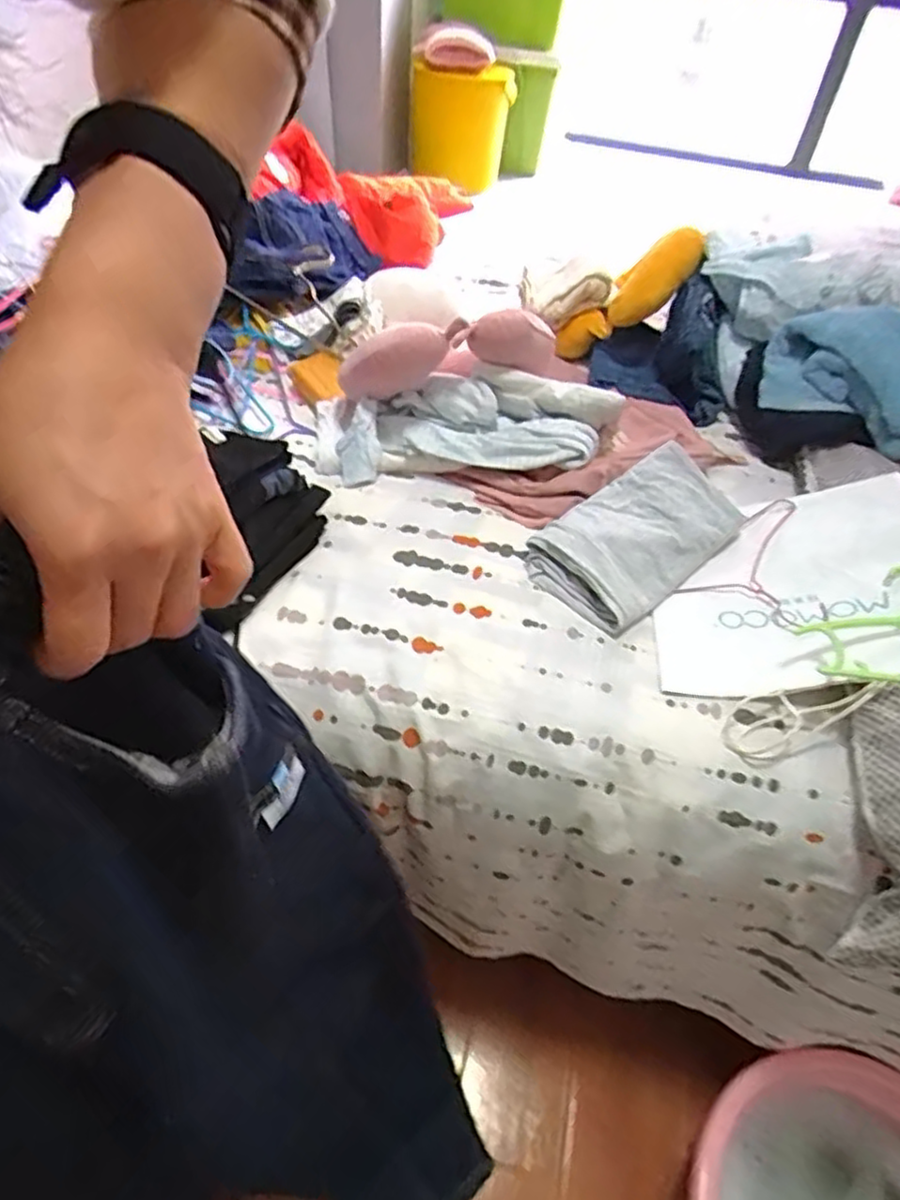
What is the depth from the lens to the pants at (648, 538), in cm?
84.8
